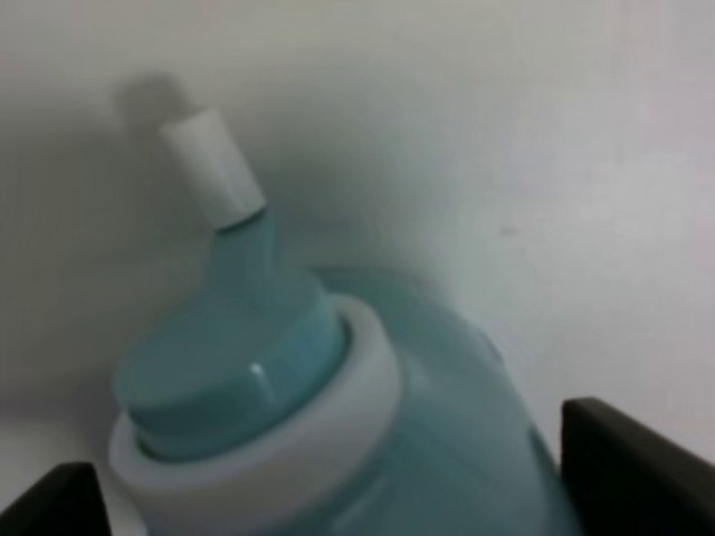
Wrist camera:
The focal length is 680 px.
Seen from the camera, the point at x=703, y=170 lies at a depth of 0.130 m.
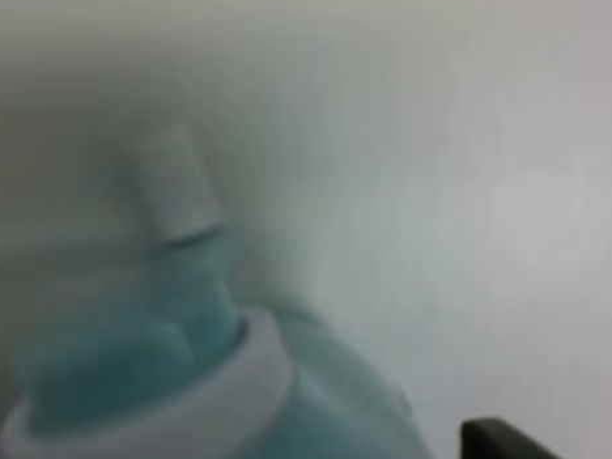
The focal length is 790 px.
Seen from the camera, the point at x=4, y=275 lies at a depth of 0.135 m.
